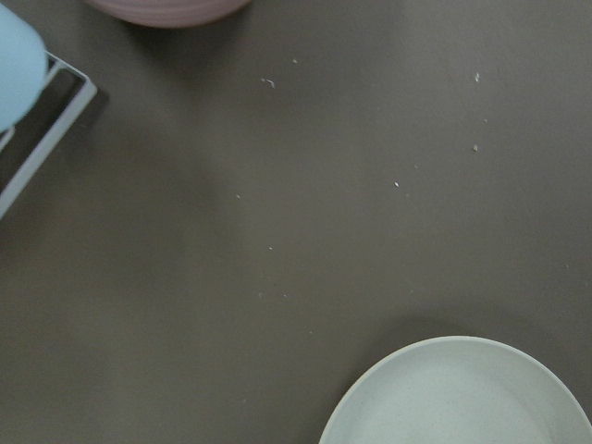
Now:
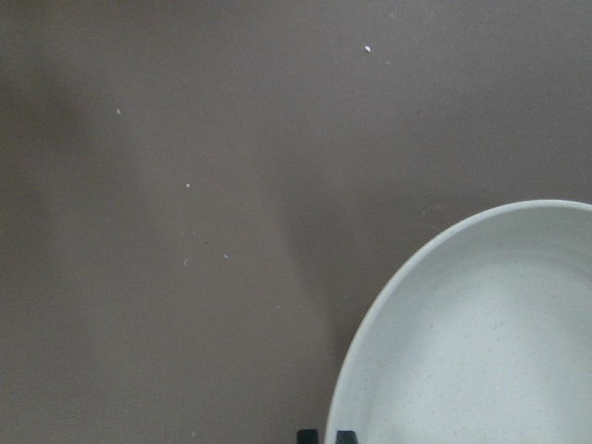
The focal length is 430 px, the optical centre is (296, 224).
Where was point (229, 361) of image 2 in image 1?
[303, 370]
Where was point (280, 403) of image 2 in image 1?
[326, 402]
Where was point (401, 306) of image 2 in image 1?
[409, 362]
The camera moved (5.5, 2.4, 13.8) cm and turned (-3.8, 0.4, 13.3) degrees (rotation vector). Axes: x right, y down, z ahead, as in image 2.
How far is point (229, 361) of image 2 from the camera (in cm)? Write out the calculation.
Same point in image 1: (303, 370)
Lens distortion: small
Corrected for the turn = (303, 370) rotated by (3.8, -0.4, -13.3) degrees = (329, 334)
Parallax in x = 329 - 229 = 100 px
Pixels from centre = 329 - 296 = 33 px
Depth = (focal length * move right - pixels from centre * move ahead) / parallax = (430 * 5.5 - 33 * 13.8) / 100 = (2365 - 455.4) / 100 = 1909.6 / 100 = 19.1 cm
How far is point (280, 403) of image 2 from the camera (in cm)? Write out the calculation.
Same point in image 1: (326, 402)
Lens distortion: small
Corrected for the turn = (326, 402) rotated by (3.8, -0.4, -13.3) degrees = (358, 359)
Parallax in x = 358 - 280 = 78 px
Pixels from centre = 358 - 296 = 62 px
Depth = (focal length * move right - pixels from centre * move ahead) / parallax = (430 * 5.5 - 62 * 13.8) / 78 = (2365 - 855.6) / 78 = 1509.4 / 78 = 19.4 cm
